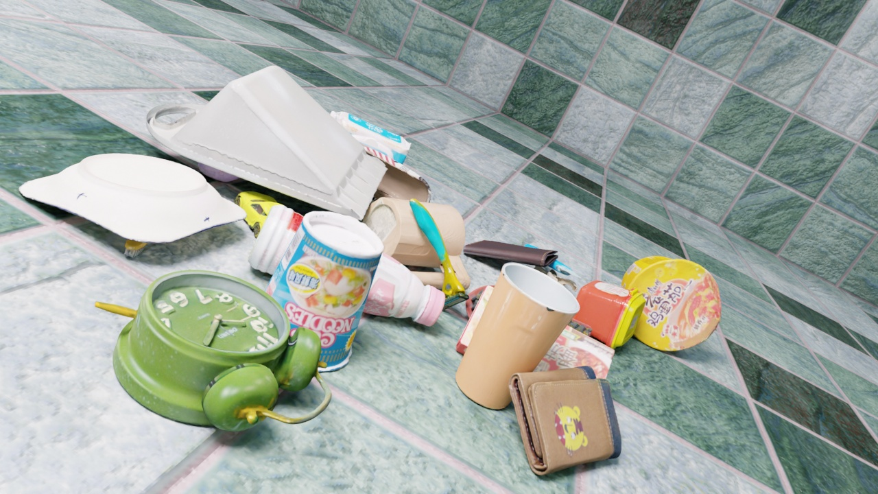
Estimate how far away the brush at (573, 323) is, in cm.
72.2
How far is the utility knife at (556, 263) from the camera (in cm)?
97.7
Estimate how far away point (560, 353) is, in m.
0.645
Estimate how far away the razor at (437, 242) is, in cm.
72.4
